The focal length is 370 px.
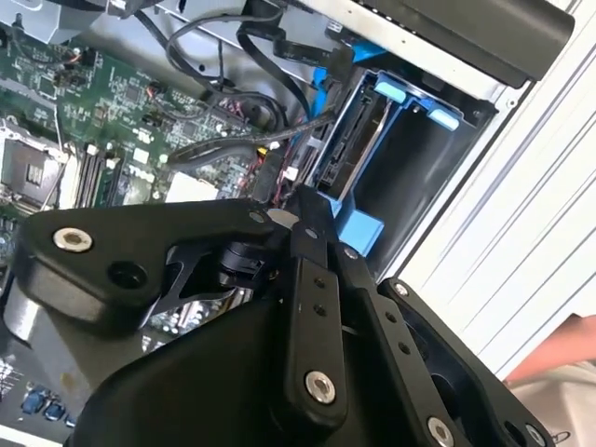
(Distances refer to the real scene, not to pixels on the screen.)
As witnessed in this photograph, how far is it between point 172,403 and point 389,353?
46mm

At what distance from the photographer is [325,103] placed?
24.6cm

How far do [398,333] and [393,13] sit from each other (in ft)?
0.480

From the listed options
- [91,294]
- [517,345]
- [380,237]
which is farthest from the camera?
[517,345]

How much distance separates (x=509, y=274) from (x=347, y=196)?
26.1 cm

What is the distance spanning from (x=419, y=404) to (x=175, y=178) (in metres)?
0.338

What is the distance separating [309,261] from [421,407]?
4.6 centimetres

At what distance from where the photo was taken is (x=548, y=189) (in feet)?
1.160

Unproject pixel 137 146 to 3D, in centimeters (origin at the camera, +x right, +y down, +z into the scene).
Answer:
(-15.7, -7.4, 36.3)

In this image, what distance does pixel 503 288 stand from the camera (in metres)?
0.406

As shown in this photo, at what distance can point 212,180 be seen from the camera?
0.370 m

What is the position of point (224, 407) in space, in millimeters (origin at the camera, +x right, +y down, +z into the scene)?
(-12, 31, 62)

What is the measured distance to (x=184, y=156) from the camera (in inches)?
7.39

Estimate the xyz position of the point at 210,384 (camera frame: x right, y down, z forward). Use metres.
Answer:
(-0.015, 0.029, 0.065)

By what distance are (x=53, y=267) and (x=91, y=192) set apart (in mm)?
343

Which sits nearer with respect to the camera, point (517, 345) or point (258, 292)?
point (258, 292)

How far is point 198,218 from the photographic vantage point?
3.90 inches

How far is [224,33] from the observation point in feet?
0.796

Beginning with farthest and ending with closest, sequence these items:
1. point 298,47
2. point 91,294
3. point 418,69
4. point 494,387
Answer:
point 418,69 → point 298,47 → point 494,387 → point 91,294

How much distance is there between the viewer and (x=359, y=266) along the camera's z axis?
122 millimetres

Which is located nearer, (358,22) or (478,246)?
(358,22)

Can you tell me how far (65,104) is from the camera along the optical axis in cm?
35.1
